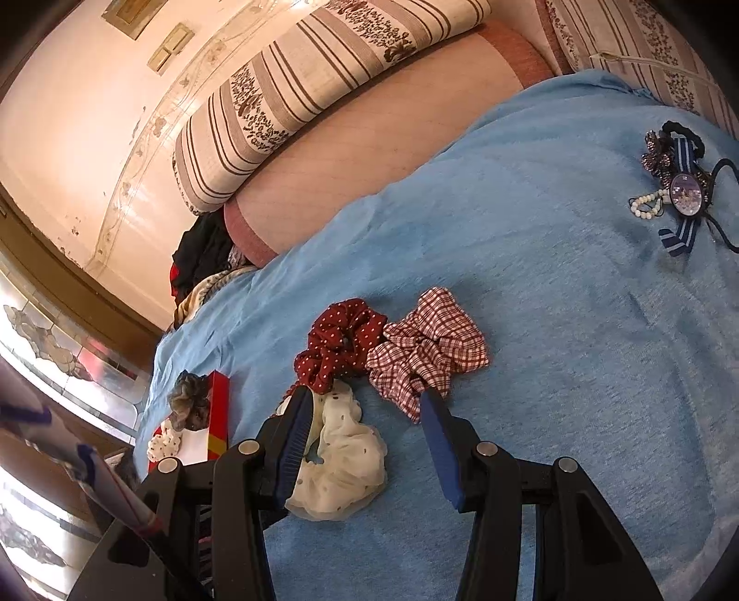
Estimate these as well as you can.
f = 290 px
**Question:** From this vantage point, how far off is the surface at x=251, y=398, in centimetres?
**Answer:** 33 centimetres.

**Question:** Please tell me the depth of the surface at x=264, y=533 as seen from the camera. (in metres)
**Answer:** 0.20 metres.

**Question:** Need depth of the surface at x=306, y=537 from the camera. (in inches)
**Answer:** 7 inches.

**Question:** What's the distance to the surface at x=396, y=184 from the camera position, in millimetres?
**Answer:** 430 millimetres.

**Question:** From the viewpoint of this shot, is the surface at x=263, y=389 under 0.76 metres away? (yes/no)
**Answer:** Yes.

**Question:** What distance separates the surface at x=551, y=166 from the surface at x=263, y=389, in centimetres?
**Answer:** 42 centimetres.

